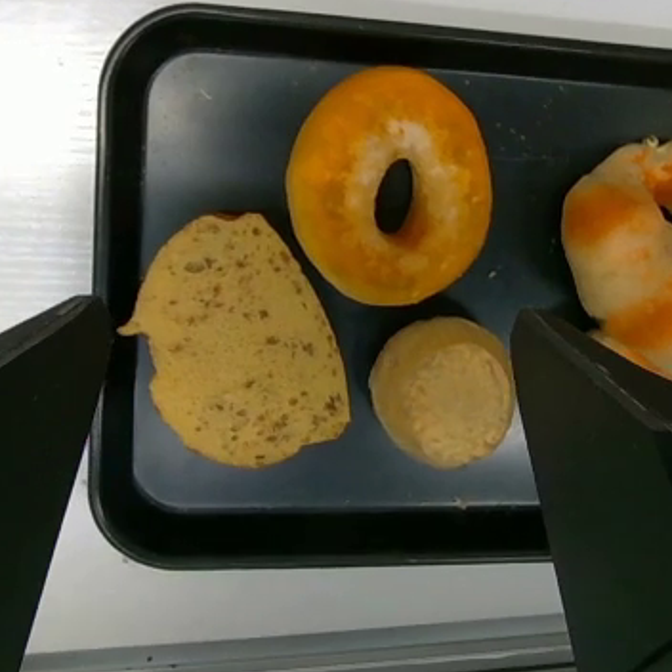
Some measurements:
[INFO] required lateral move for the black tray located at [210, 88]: left
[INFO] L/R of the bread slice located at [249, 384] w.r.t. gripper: left
